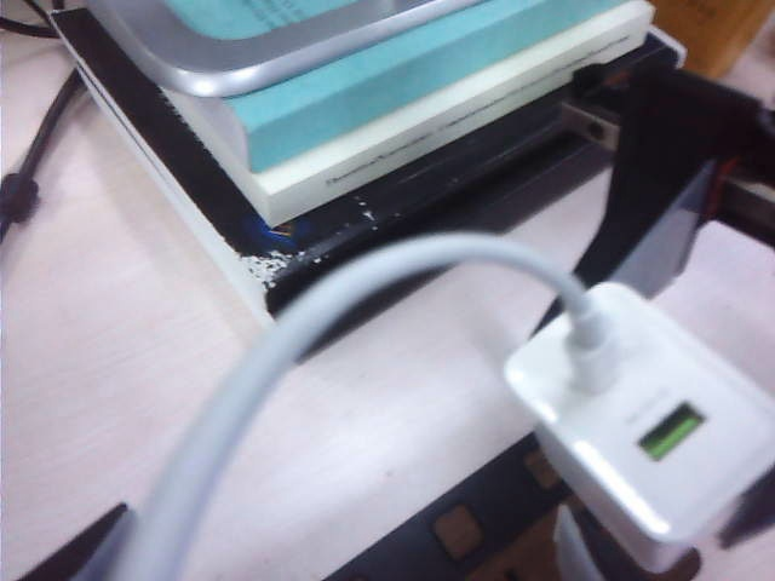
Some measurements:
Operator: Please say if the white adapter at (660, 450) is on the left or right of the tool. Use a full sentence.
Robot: With the gripper as reference, the white adapter at (660, 450) sits to the right.
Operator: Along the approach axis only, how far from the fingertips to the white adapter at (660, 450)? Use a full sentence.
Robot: The forward offset of the white adapter at (660, 450) from the gripper's fingertips along the approach axis is 6 mm.
